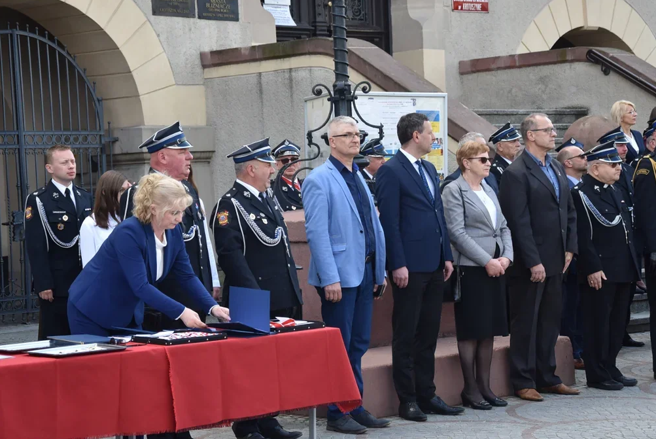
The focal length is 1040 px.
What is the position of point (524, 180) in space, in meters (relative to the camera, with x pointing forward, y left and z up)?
(7.59, -1.43, 0.28)

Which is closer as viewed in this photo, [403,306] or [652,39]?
[403,306]

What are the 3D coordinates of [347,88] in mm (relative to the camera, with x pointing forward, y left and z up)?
(8294, -156, 1042)

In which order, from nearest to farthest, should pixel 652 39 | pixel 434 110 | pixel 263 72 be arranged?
pixel 434 110, pixel 263 72, pixel 652 39

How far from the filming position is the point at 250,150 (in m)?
6.47

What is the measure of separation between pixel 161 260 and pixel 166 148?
1.05 m

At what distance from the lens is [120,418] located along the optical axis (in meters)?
4.72

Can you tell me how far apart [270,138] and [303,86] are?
0.86m

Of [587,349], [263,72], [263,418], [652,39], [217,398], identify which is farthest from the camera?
[652,39]

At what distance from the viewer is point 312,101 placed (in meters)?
9.37

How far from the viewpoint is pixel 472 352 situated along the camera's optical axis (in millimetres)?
7297

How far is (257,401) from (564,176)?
3.59 meters

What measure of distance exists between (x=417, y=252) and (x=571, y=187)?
234 centimetres

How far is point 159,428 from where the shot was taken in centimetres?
481

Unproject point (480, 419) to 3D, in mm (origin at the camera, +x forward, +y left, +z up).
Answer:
(6915, -1012, -1329)

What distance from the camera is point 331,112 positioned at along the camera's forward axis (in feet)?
27.9

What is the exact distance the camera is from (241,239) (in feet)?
21.0

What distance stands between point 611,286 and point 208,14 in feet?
21.1

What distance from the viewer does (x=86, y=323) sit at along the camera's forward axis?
531 cm

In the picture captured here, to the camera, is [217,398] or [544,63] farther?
[544,63]

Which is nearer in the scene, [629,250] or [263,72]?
[629,250]

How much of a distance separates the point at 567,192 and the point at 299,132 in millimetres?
4428

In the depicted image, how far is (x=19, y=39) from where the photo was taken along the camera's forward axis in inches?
479
